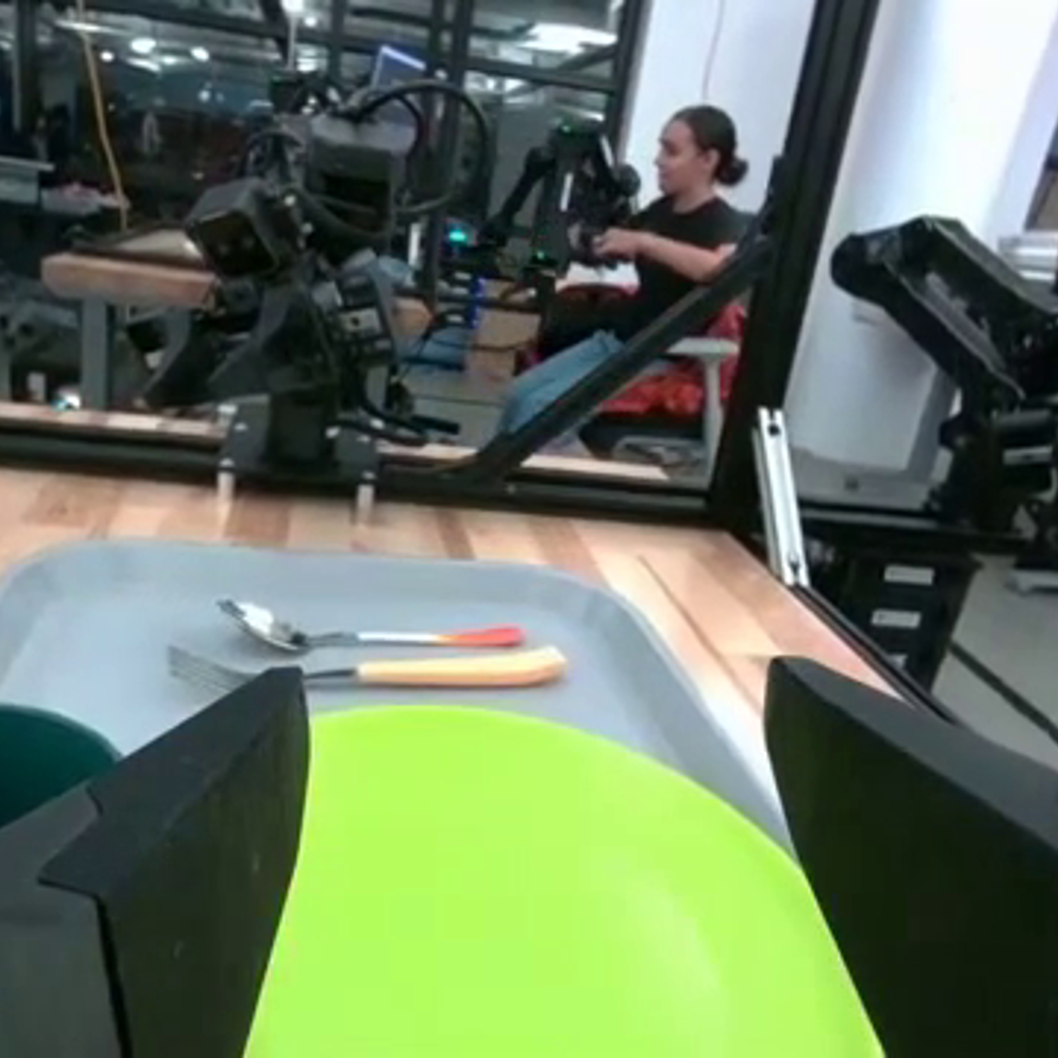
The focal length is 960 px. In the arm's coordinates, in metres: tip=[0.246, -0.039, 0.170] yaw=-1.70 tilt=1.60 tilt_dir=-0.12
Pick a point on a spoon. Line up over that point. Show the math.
Spoon: pixel (265, 627)
Spot straight below the gripper: below the picture
Error right in the picture ≈ -0.087 m
Error up in the picture ≈ 0.365 m
Picture right, in the arm's axes = (cos(yaw), sin(yaw)) = (cos(-1.70), sin(-1.70)) = (-0.129, -0.992)
Picture up, in the arm's axes = (-sin(yaw), cos(yaw)) = (0.992, -0.129)
Move = error right · picture right + error up · picture up = -0.087 · (-0.129, -0.992) + 0.365 · (0.992, -0.129) = (0.373, 0.039) m
New position = tip + move = (0.246, -0.039) + (0.373, 0.039) = (0.619, 0.000) m
Distance to move = √(0.373² + 0.039²) = 0.375 m
Already lined up (within 0.02 m)? 0.375 ≥ 0.02, so no
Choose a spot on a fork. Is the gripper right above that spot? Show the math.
Fork: pixel (486, 671)
Spot straight below the gripper: below the picture
Error right in the picture ≈ 0.032 m
Error up in the picture ≈ 0.358 m
Picture right, in the arm's axes = (cos(yaw), sin(yaw)) = (cos(-1.70), sin(-1.70)) = (-0.129, -0.992)
Picture up, in the arm's axes = (-sin(yaw), cos(yaw)) = (0.992, -0.129)
Move = error right · picture right + error up · picture up = 0.032 · (-0.129, -0.992) + 0.358 · (0.992, -0.129) = (0.351, -0.078) m
New position = tip + move = (0.246, -0.039) + (0.351, -0.078) = (0.597, -0.117) m
Distance to move = √(0.351² + (-0.078)²) = 0.360 m
Lined up (within 0.02 m)? 0.360 ≥ 0.02, so no
